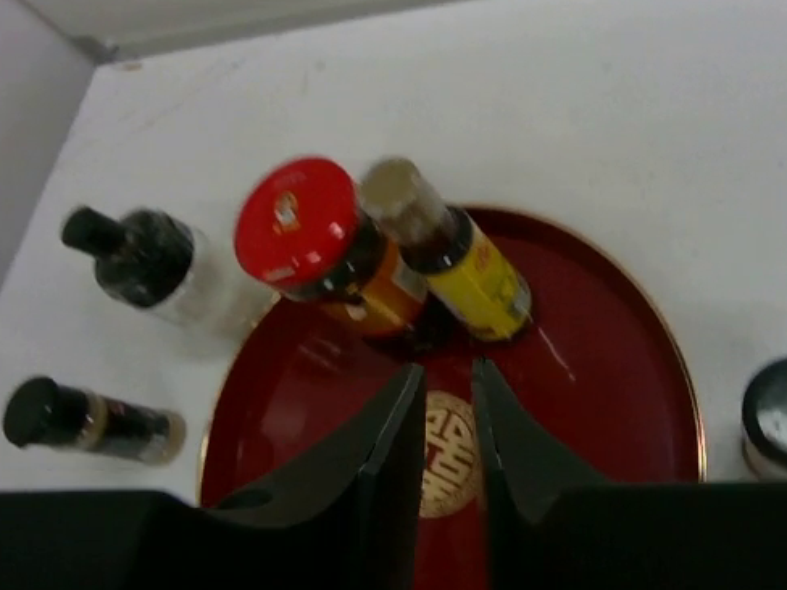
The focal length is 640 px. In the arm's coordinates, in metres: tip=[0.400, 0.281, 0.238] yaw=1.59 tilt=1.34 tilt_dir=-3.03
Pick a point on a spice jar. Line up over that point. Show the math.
Spice jar: at (439, 239)
Going straight down, the gripper lands at: (614, 497)
Offset right in the picture ≈ -0.041 m
Offset up in the picture ≈ 0.094 m
Picture right, in the arm's axes = (cos(yaw), sin(yaw)) = (cos(1.59), sin(1.59)) = (-0.019, 1.000)
Picture up, in the arm's axes = (-sin(yaw), cos(yaw)) = (-1.000, -0.019)
Move = offset right × picture right + offset up × picture up = -0.041 × (-0.019, 1.000) + 0.094 × (-1.000, -0.019) = (-0.093, -0.043) m
New position = tip + move = (0.400, 0.281) + (-0.093, -0.043) = (0.307, 0.238) m
Length of the move = √((-0.093)² + (-0.043)²) = 0.102 m
Already lined up (within 0.02 m)? 0.102 ≥ 0.02, so no
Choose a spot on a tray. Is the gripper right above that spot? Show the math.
Tray: at (597, 369)
Going straight down, the gripper lands at: (614, 497)
Offset right in the picture ≈ -0.001 m
Offset up in the picture ≈ 0.067 m
Picture right, in the arm's axes = (cos(yaw), sin(yaw)) = (cos(1.59), sin(1.59)) = (-0.019, 1.000)
Picture up, in the arm's axes = (-sin(yaw), cos(yaw)) = (-1.000, -0.019)
Move = offset right × picture right + offset up × picture up = -0.001 × (-0.019, 1.000) + 0.067 × (-1.000, -0.019) = (-0.067, -0.002) m
New position = tip + move = (0.400, 0.281) + (-0.067, -0.002) = (0.333, 0.279) m
Length of the move = √((-0.067)² + (-0.002)²) = 0.067 m
Lined up (within 0.02 m)? 0.067 ≥ 0.02, so no
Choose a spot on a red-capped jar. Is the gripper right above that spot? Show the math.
Red-capped jar: at (307, 240)
Going straight down, the gripper lands at: (614, 497)
Offset right in the picture ≈ -0.097 m
Offset up in the picture ≈ 0.097 m
Picture right, in the arm's axes = (cos(yaw), sin(yaw)) = (cos(1.59), sin(1.59)) = (-0.019, 1.000)
Picture up, in the arm's axes = (-sin(yaw), cos(yaw)) = (-1.000, -0.019)
Move = offset right × picture right + offset up × picture up = -0.097 × (-0.019, 1.000) + 0.097 × (-1.000, -0.019) = (-0.095, -0.099) m
New position = tip + move = (0.400, 0.281) + (-0.095, -0.099) = (0.305, 0.182) m
Length of the move = √((-0.095)² + (-0.099)²) = 0.137 m
Lined up (within 0.02 m)? 0.137 ≥ 0.02, so no
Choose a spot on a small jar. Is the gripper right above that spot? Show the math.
Small jar: at (49, 413)
Going straight down, the gripper lands at: (614, 497)
Offset right in the picture ≈ -0.293 m
Offset up in the picture ≈ 0.050 m
Picture right, in the arm's axes = (cos(yaw), sin(yaw)) = (cos(1.59), sin(1.59)) = (-0.019, 1.000)
Picture up, in the arm's axes = (-sin(yaw), cos(yaw)) = (-1.000, -0.019)
Move = offset right × picture right + offset up × picture up = -0.293 × (-0.019, 1.000) + 0.050 × (-1.000, -0.019) = (-0.044, -0.294) m
New position = tip + move = (0.400, 0.281) + (-0.044, -0.294) = (0.356, -0.013) m
Length of the move = √((-0.044)² + (-0.294)²) = 0.297 m
Lined up (within 0.02 m)? 0.297 ≥ 0.02, so no
